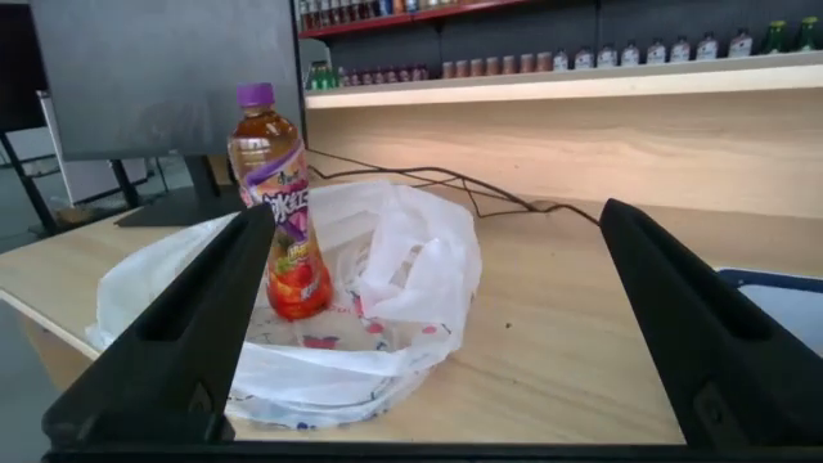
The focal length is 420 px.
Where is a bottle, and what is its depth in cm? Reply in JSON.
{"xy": [270, 166], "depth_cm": 36.9}
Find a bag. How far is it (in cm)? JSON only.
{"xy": [332, 365], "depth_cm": 29.5}
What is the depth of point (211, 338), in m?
0.081
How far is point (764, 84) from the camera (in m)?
0.399
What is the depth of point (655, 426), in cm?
27.1
